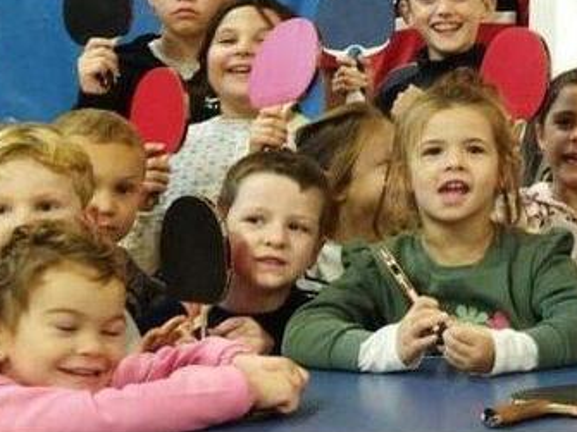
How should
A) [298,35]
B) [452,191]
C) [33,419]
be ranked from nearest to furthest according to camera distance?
[33,419], [452,191], [298,35]

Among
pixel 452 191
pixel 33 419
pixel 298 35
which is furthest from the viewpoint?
pixel 298 35

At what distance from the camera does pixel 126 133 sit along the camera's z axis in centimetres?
438

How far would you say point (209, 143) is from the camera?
4.94 m

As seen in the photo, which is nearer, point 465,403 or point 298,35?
point 465,403

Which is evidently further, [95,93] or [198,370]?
[95,93]

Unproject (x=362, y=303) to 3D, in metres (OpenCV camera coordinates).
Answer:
(0.16, 0.19, 3.84)

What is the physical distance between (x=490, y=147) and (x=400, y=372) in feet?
1.75

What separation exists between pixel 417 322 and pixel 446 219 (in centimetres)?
38

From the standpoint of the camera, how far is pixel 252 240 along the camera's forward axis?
4.01 m

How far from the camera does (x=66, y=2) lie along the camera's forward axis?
221 inches

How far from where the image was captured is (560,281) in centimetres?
375

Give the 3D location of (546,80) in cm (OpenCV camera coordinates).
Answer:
(65, -34, 454)

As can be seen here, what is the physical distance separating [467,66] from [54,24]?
2.84 metres

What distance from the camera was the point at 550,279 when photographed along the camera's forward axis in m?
3.76

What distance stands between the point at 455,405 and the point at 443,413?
8 centimetres

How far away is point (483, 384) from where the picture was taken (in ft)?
11.4

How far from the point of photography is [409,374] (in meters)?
3.63

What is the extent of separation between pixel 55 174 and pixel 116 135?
1.70 ft

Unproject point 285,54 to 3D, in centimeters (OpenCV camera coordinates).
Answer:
(-1, -42, 474)

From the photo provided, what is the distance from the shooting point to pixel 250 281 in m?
4.03

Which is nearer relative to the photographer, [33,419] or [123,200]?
[33,419]

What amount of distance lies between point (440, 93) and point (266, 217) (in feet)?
1.54
